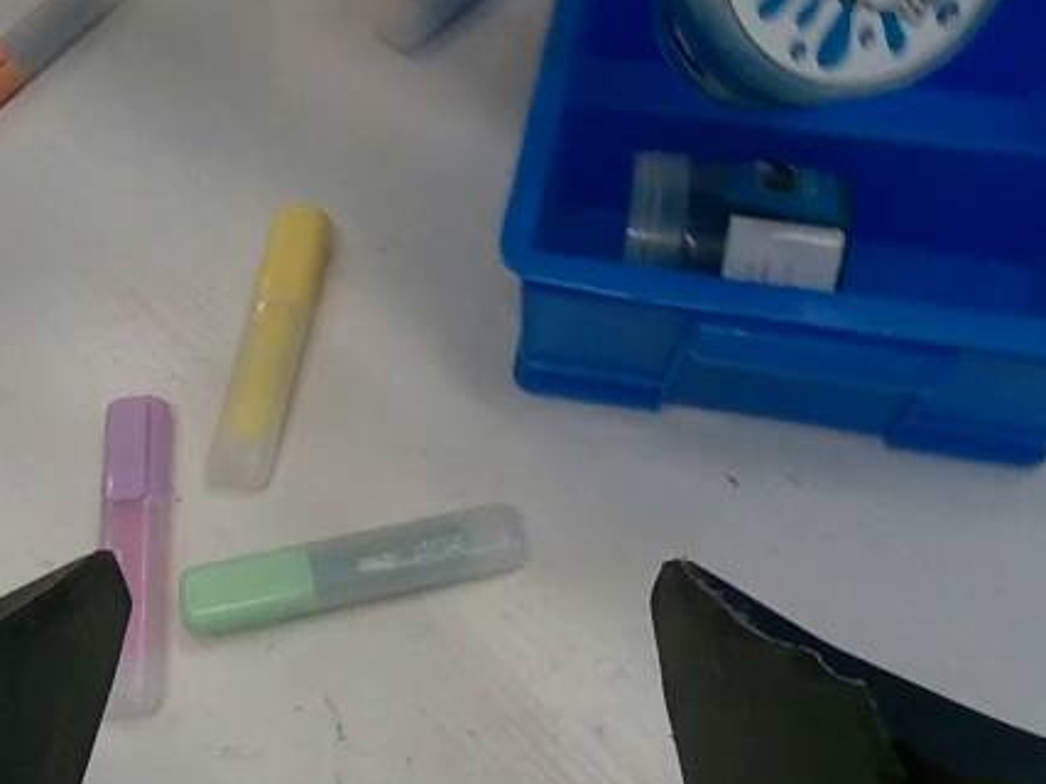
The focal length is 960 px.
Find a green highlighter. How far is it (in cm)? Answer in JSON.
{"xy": [353, 569], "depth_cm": 32.4}
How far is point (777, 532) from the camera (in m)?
0.335
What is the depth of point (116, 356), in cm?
38.3
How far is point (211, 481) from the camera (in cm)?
35.6
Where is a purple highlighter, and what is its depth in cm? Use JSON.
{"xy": [135, 550], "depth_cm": 33.6}
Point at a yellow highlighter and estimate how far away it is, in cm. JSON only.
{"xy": [273, 341], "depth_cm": 36.2}
